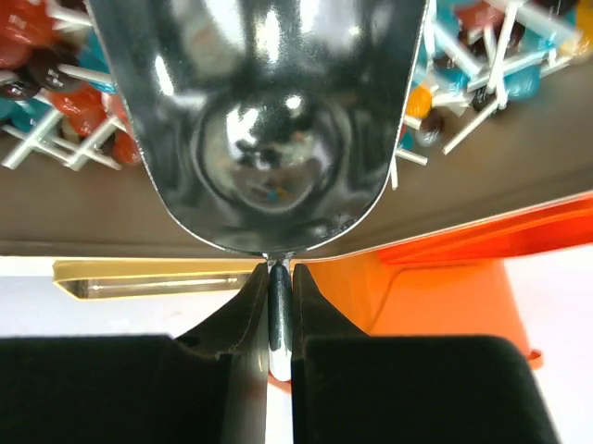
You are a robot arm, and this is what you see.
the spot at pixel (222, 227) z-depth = 11.4 centimetres
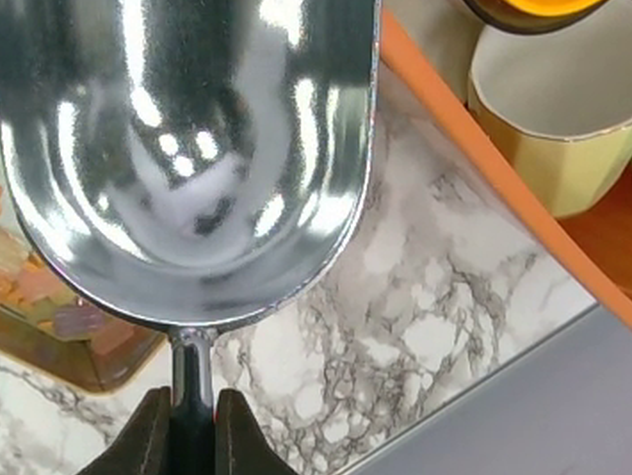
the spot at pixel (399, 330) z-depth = 50.8 centimetres
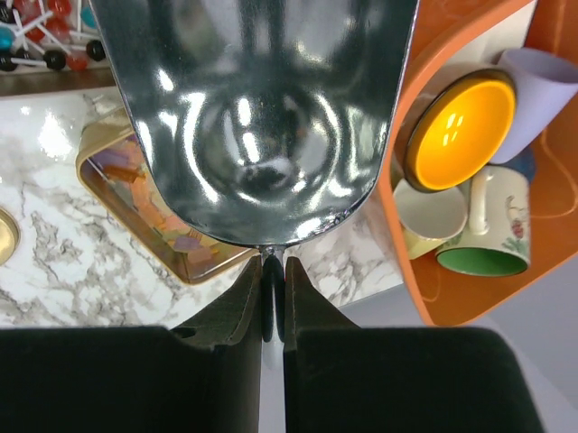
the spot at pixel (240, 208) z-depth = 9.9 centimetres
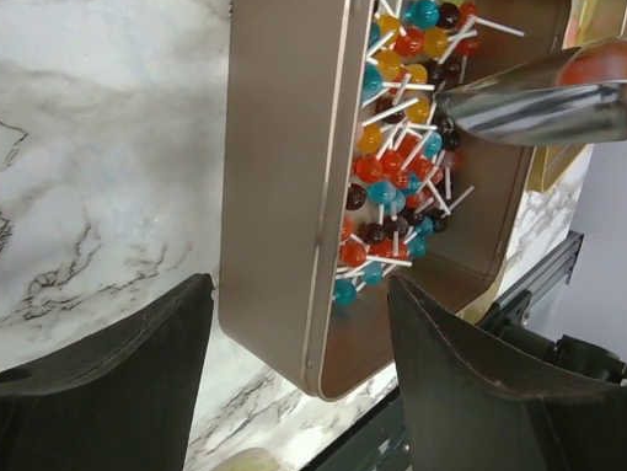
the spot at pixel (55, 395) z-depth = 6.3 centimetres
